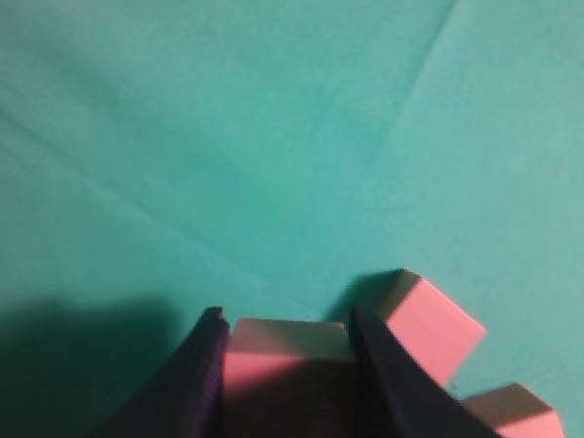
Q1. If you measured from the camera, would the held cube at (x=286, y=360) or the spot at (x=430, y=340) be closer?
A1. the held cube at (x=286, y=360)

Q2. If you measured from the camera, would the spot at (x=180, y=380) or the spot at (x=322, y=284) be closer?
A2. the spot at (x=180, y=380)

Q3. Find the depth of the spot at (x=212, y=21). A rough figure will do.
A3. 22 centimetres

